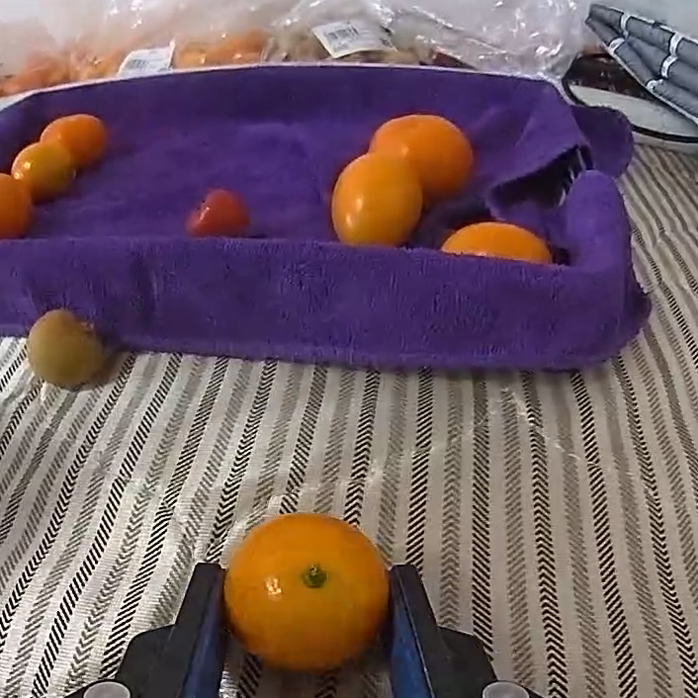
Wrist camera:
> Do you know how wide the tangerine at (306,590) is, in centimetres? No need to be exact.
3 cm, roughly.
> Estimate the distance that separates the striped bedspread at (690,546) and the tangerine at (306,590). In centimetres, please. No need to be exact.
roughly 10 cm
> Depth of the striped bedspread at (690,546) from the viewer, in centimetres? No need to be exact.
The depth is 13 cm.
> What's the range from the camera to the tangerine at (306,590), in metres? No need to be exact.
About 0.10 m.
